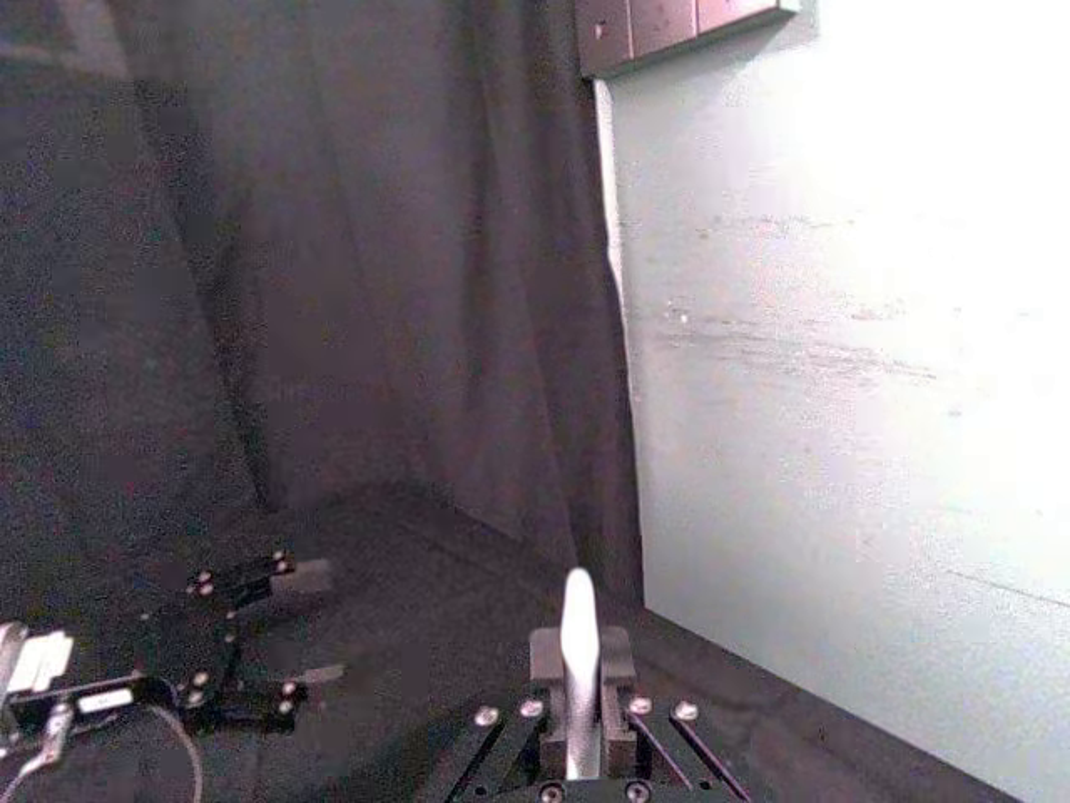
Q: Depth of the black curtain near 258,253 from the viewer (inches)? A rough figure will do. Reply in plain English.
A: The estimated depth of the black curtain near 258,253 from the camera is 29 inches.
